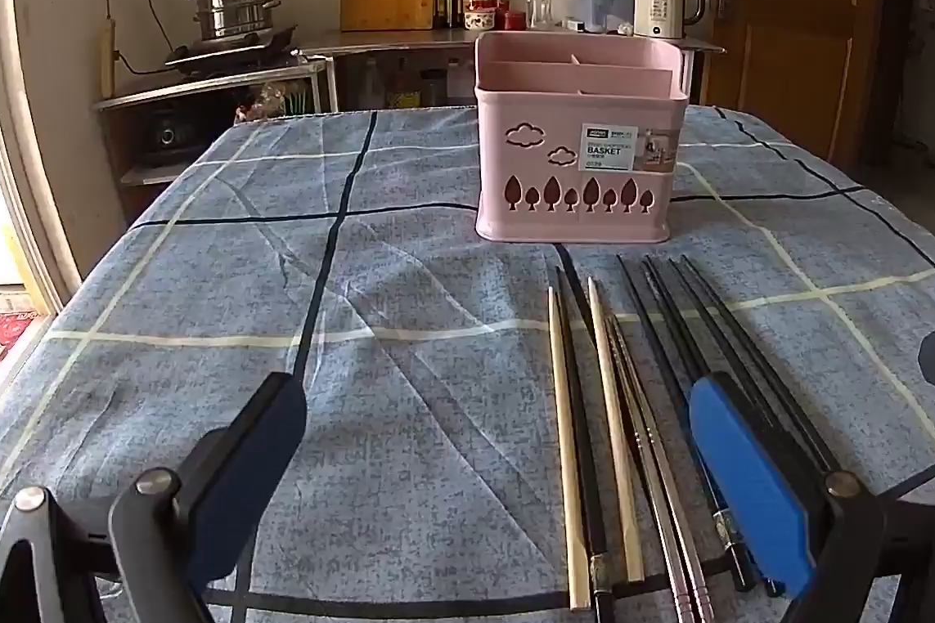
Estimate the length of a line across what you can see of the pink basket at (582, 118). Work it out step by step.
True span ~ 13.6 cm
Opposite edges: (480, 136), (678, 136)
Span in the image = 678 - 480 = 198 px
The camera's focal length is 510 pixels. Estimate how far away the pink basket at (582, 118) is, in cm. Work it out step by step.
Depth = focal length * true span / span in the image = 510 * 13.6 / 198 = 35.0 cm
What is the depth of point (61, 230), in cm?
96.2
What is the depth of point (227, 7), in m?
1.164
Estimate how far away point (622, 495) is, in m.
0.180
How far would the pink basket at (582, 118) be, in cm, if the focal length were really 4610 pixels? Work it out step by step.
Depth = focal length * true span / span in the image = 4610 * 13.6 / 198 = 316.6 cm
